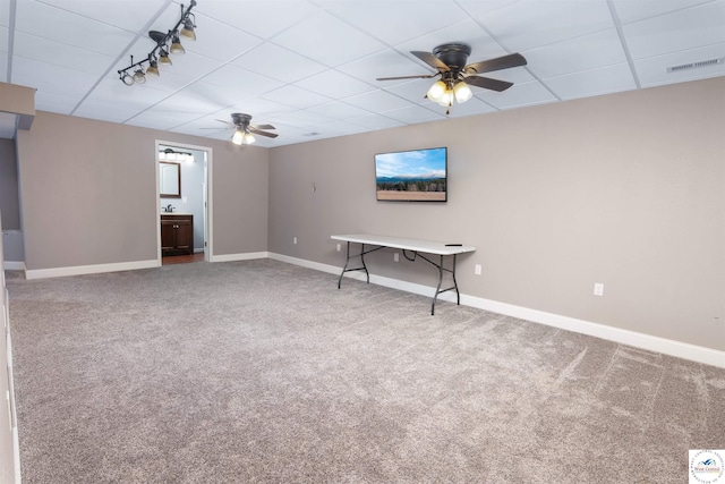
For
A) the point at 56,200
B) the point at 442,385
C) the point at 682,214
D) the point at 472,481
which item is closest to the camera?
the point at 472,481

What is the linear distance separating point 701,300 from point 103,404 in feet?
14.6

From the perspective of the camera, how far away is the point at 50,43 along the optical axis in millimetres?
2670

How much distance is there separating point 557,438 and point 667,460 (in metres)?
0.49

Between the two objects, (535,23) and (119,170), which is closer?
(535,23)

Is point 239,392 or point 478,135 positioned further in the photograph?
point 478,135

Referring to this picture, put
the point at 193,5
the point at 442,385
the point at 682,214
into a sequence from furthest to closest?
the point at 682,214 > the point at 442,385 > the point at 193,5

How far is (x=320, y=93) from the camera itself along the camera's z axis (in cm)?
368

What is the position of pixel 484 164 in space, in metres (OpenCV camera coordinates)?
(1.44, -0.91, 4.29)

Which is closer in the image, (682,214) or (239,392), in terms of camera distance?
(239,392)

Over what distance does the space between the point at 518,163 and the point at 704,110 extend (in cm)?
151

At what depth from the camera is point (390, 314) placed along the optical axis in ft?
13.2

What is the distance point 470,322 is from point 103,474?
3.20 m

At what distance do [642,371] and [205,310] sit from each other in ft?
13.3

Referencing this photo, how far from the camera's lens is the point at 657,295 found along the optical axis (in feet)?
10.5

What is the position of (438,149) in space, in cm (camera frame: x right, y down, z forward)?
(96, -117, 457)

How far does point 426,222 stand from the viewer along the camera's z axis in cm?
491

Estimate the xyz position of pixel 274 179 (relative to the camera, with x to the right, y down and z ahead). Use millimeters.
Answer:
(-1773, -1258, 7316)

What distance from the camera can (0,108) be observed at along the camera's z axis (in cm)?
366

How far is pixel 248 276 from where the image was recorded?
5.77 metres

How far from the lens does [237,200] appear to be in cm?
709

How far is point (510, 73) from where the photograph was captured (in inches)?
117

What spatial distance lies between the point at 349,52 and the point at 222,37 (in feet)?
2.94
